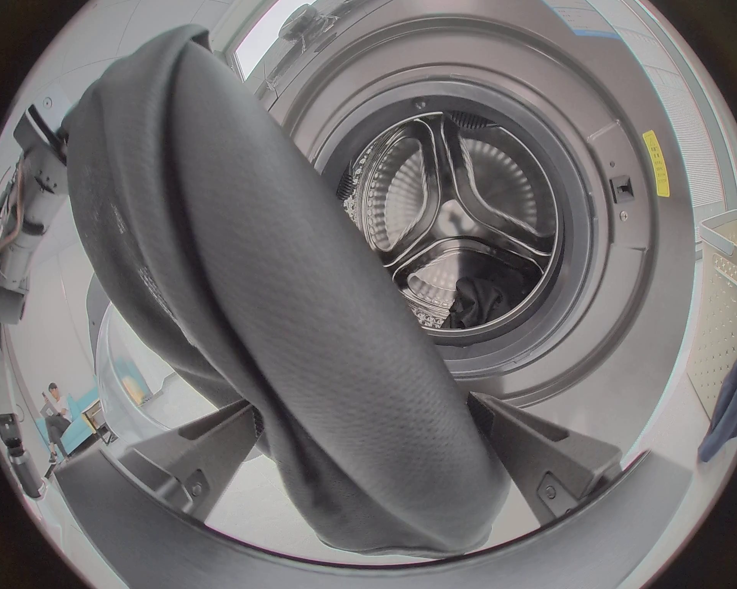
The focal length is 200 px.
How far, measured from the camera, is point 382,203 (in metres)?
0.505

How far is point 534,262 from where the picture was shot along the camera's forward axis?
36.0cm

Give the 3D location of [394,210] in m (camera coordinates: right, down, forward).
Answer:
(0.067, -0.218, 0.491)

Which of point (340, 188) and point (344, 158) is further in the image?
point (340, 188)

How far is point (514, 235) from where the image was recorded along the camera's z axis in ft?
1.186

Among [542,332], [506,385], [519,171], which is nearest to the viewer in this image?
[542,332]

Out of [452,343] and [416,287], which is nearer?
[452,343]

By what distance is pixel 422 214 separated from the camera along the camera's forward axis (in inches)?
17.33

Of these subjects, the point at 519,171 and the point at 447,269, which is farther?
the point at 447,269

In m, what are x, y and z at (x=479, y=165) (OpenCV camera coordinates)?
(0.235, -0.275, 0.343)

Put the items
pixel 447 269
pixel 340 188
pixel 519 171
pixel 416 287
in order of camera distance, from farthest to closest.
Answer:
pixel 416 287 → pixel 447 269 → pixel 519 171 → pixel 340 188

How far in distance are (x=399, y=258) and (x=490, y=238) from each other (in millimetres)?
237

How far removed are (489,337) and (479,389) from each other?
2.73 inches

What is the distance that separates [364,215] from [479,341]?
0.436 meters

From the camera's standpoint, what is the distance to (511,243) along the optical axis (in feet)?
1.217

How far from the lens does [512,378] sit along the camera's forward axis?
0.622ft

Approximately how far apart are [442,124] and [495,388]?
20.25 inches

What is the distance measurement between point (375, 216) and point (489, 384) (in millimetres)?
472

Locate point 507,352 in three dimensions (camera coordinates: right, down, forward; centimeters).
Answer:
(15.0, 6.3, 18.4)

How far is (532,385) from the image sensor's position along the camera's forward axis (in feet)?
0.585

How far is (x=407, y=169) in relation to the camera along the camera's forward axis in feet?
1.413

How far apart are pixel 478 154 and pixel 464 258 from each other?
23.5 cm

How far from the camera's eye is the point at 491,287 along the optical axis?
0.315m
